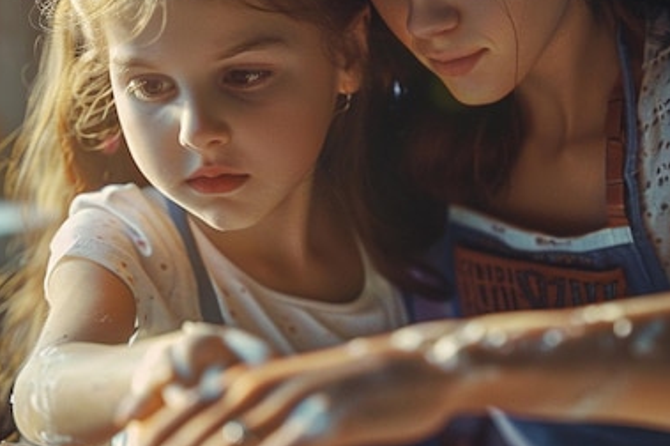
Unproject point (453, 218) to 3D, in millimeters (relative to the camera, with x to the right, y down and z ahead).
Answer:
(98, -4, 1127)

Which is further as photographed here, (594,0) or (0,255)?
(0,255)

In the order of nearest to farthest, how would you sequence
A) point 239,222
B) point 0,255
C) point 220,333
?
point 220,333 < point 239,222 < point 0,255

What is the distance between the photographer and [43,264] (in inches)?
44.1

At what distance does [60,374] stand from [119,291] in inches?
5.4

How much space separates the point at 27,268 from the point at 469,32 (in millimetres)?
452

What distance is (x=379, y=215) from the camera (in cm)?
113

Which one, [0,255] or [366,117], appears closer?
[366,117]

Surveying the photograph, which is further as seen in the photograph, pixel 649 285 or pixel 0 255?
pixel 0 255

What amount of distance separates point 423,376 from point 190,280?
495mm

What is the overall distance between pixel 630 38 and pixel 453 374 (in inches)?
19.7

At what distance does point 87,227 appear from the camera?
3.36 ft

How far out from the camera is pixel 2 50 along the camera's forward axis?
8.39 feet

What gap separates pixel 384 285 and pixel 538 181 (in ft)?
0.50

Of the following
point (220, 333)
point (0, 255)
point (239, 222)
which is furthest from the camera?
point (0, 255)

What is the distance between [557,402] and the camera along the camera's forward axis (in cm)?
64

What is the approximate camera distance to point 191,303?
1.09 m

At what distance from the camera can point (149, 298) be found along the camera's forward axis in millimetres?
1036

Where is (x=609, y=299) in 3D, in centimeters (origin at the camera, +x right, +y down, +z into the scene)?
(21, 6, 105)

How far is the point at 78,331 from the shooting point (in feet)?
3.01

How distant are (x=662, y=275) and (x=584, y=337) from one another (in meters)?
0.41

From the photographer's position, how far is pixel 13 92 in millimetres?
2630

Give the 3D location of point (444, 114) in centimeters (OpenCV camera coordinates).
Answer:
(9, -9, 111)
